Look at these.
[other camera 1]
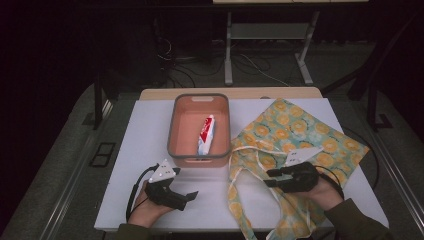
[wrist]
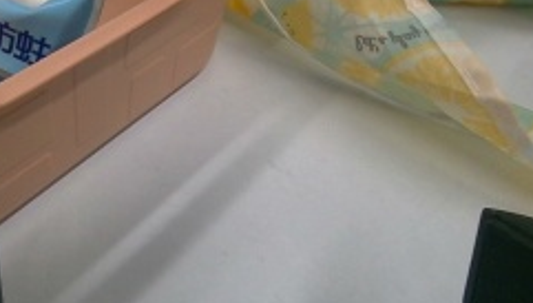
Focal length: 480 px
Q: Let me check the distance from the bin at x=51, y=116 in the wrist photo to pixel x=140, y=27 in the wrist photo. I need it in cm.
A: Roughly 3.6 cm.
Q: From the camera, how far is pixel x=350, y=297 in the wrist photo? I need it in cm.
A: Roughly 15.2 cm.
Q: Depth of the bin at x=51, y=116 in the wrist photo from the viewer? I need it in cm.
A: Roughly 12.7 cm.
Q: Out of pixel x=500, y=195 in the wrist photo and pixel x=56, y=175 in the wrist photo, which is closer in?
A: Pixel x=56, y=175 in the wrist photo.
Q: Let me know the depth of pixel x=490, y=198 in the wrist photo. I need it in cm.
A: Roughly 19.5 cm.
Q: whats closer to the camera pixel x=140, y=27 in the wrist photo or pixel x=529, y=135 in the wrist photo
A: Pixel x=140, y=27 in the wrist photo.
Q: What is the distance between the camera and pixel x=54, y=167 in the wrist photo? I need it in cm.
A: Roughly 14.4 cm.
